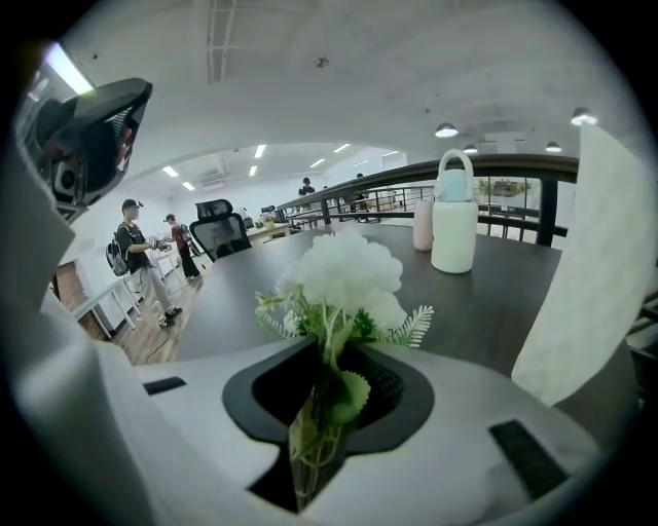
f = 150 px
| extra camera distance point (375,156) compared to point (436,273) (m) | 4.77 |
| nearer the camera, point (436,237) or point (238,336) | point (238,336) |
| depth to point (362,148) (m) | 5.26 |
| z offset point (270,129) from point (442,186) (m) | 2.00 |
